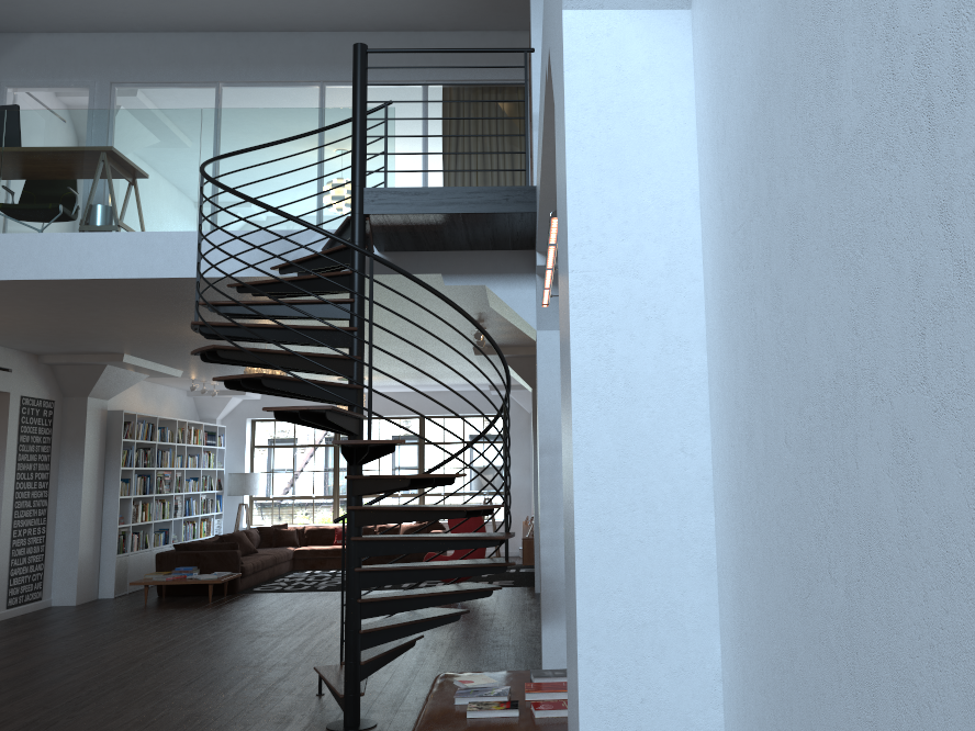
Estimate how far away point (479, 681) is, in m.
4.80
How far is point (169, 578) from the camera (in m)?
12.07
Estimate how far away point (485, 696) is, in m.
4.49
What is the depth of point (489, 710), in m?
4.23
